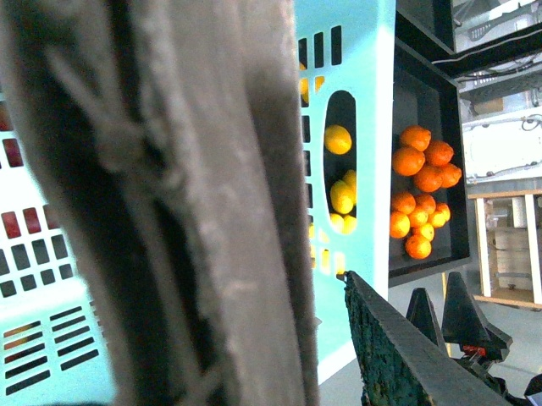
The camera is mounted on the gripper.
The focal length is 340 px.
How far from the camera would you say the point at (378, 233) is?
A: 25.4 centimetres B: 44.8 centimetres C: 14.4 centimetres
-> A
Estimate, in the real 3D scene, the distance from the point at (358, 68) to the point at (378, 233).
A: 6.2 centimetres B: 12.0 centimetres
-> B
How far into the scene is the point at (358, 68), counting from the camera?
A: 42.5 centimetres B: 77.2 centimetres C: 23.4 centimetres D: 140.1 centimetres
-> C
